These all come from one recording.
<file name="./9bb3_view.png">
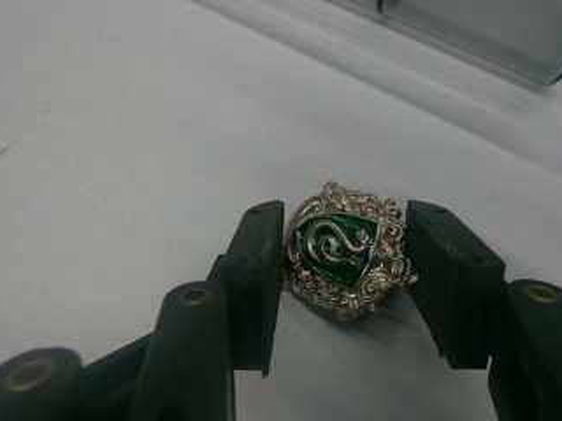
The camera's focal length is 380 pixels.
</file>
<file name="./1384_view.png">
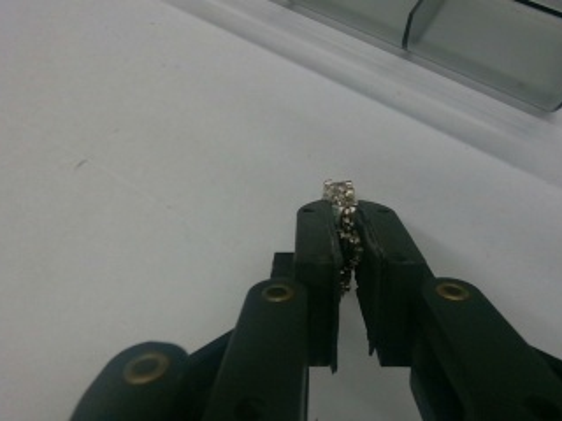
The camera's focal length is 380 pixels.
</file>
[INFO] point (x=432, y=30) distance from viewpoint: 13.5 cm
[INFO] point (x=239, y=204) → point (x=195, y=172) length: 2.2 cm
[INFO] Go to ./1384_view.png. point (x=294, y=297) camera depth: 6.8 cm
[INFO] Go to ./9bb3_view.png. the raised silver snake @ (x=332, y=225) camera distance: 8.9 cm
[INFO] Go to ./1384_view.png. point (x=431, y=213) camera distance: 13.2 cm
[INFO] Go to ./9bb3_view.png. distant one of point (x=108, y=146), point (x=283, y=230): point (x=108, y=146)
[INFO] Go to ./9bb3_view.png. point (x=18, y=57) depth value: 14.7 cm
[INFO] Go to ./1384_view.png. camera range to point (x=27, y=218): 14.9 cm
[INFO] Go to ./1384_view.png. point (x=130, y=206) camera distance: 14.6 cm
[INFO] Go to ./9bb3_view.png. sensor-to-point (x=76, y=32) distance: 14.8 cm
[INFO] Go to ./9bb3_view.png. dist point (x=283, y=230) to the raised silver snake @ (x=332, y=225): 1.3 cm
